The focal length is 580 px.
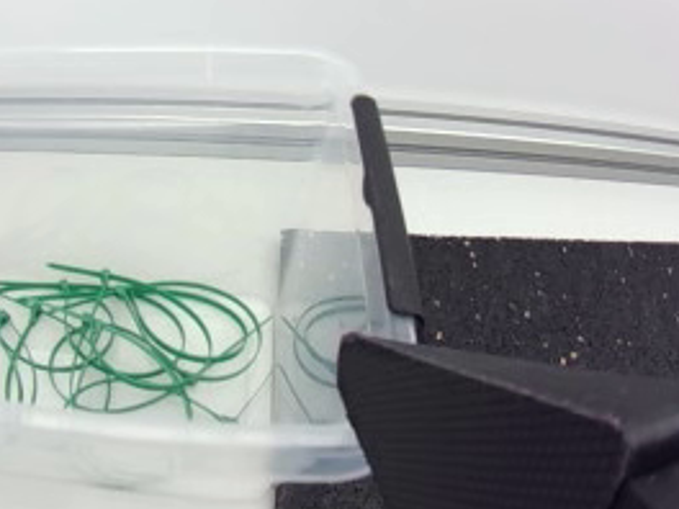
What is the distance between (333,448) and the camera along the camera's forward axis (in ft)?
0.517

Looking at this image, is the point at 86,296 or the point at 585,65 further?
the point at 585,65

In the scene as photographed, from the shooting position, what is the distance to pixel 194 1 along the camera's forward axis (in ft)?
1.298

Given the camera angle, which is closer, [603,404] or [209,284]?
[603,404]

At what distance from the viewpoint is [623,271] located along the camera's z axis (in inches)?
17.44

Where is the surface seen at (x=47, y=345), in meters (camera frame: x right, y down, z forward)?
(-0.174, 0.059, 0.320)

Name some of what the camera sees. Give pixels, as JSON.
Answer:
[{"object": "transparent bin", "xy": [101, 80]}]

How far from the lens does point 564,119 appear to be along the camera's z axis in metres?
0.515

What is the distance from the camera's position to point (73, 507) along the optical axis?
27.7 centimetres

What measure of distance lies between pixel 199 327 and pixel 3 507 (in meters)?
0.162

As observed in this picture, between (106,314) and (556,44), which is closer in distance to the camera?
(106,314)

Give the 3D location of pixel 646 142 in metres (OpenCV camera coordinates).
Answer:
(0.317, -0.097, 0.523)

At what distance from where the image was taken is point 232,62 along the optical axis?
259 millimetres

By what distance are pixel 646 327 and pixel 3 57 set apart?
47.1 cm

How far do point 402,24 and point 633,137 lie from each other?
0.888ft

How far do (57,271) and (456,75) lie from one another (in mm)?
354

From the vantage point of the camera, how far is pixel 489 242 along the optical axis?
0.435m

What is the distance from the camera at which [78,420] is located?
0.144m
